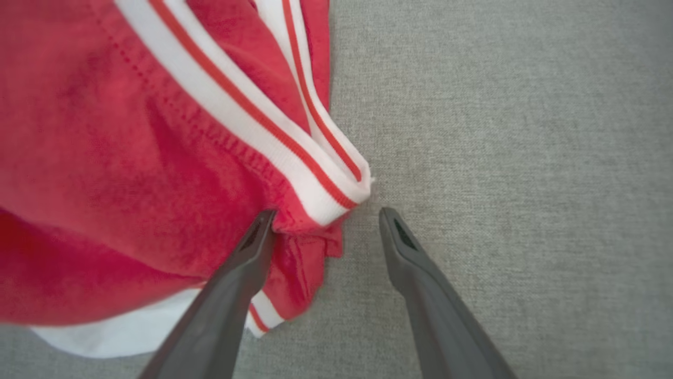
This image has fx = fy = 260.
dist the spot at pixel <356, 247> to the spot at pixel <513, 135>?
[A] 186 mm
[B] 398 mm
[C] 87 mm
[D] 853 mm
[C]
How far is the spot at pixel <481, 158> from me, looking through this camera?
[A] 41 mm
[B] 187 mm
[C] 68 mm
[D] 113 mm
[D]
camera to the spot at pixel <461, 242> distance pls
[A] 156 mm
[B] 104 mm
[B]
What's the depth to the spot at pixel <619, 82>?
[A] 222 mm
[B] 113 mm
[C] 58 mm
[B]
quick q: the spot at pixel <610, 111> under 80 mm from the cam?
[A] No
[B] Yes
[A]
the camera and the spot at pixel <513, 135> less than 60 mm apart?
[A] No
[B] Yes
[A]
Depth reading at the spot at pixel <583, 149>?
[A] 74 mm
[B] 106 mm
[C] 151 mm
[B]
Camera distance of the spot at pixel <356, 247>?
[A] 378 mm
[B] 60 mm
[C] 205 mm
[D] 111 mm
[D]
